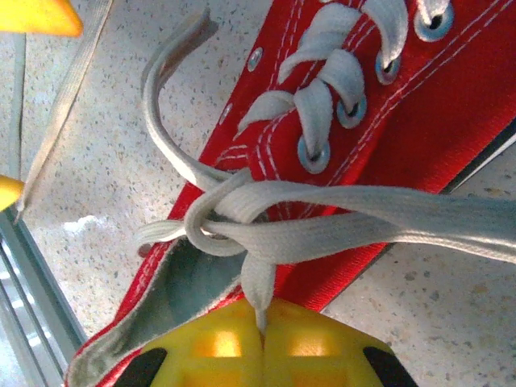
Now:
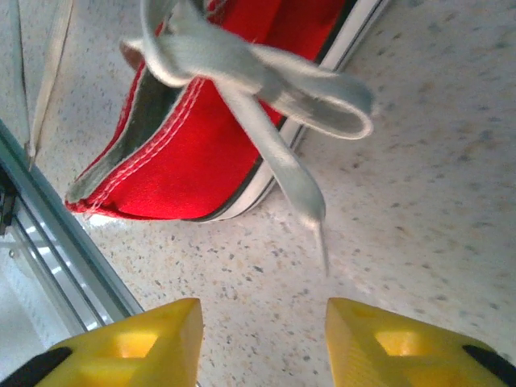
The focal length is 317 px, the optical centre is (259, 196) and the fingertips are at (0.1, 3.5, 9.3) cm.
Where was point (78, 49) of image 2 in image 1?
[86, 118]
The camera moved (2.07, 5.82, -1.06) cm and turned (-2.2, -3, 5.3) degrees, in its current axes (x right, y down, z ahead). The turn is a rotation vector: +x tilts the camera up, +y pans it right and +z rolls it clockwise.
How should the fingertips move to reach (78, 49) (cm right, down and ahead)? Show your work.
Match in image 1: (86, 118)
Lens distortion: small
Corrected for the turn = (86, 118) rotated by (2.2, 3, -5.3) degrees = (99, 123)
Parallax in y = 123 - 49 = 74 px
Pixels from centre = 123 - 196 = -73 px
Depth = (focal length * move down - pixels from centre * move ahead) / parallax = (317 * 5.82 - (-73) * (-1.06)) / 74 = (1844.94 - 77.38) / 74 = 1767.56 / 74 = 23.9 cm
Right of the camera: about -13.9 cm
Down from the camera: about -11.2 cm
Offset = (right, down, depth) - fingertips = (-13.9, -11.2, 23.9) - (0.1, 3.5, 9.3) = (-14.0, -14.7, 14.6) cm
Between the fingers? no
